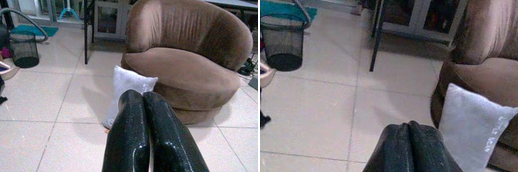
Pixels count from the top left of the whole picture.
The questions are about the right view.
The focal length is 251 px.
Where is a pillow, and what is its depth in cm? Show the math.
Position in the image: (473, 133)
Edge pixels: (441, 118), (494, 146)
Span in pixels = √((494 - 441)² + (146 - 118)²) = 60 px
Actual span ≈ 21.4 cm
Distance = focal length × actual span / span in pixels = 251 × 21.4 / 60 = 89.5 cm
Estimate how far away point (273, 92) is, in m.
1.24
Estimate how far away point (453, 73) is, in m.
1.09
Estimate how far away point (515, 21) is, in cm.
118.2
